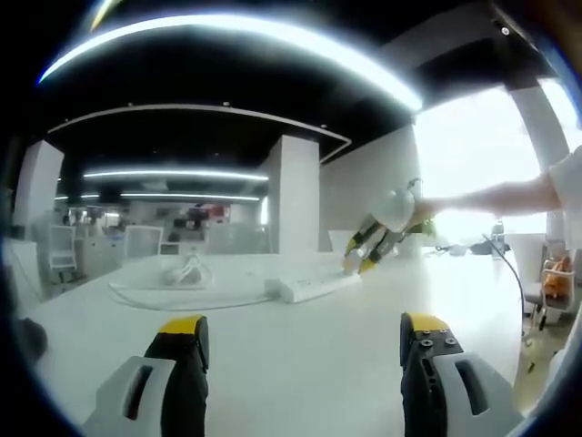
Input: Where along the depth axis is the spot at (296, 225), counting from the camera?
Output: About 143.4 inches
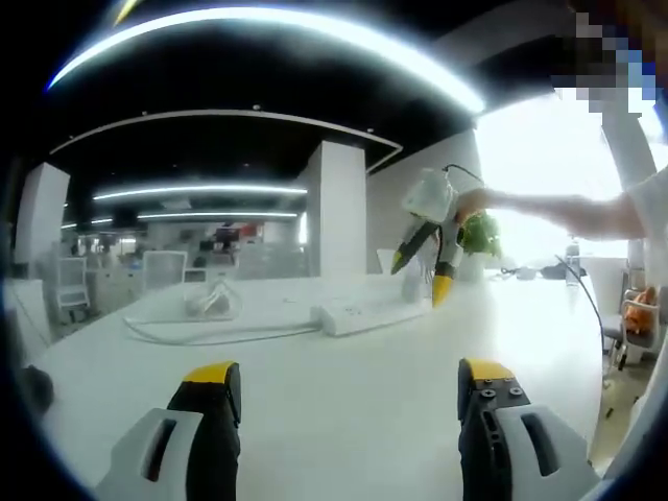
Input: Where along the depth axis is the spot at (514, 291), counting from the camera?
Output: About 18.6 inches
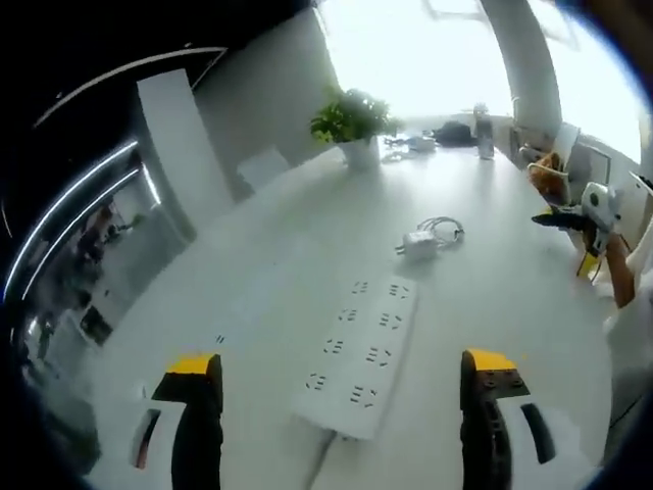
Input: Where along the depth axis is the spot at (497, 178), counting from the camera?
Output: About 18.6 inches
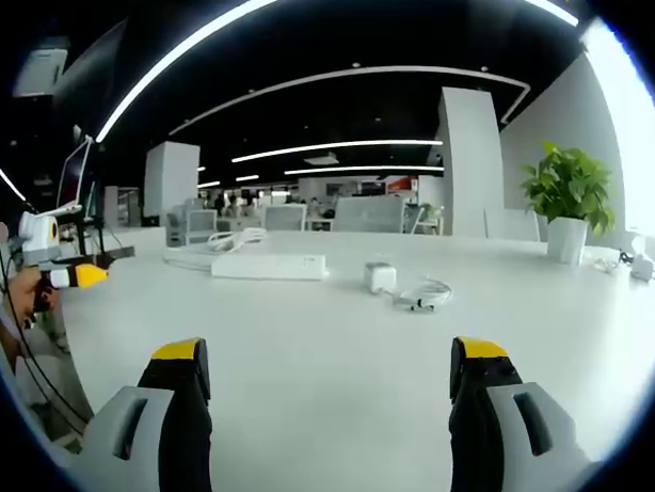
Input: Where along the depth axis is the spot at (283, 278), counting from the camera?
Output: About 14.6 inches
